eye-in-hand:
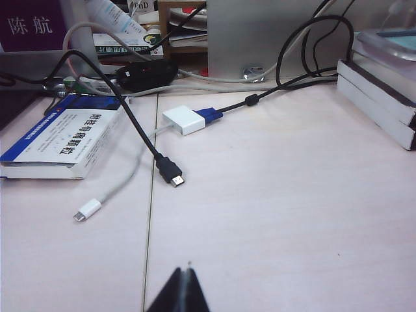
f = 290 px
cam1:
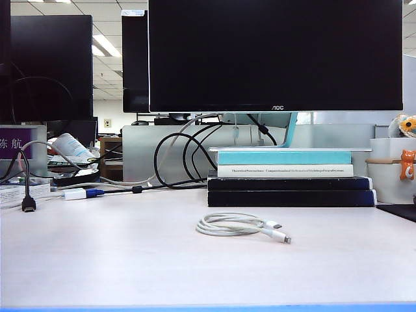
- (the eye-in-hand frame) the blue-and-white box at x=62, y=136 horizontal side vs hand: left
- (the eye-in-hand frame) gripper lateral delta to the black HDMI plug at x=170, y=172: 4.2cm left
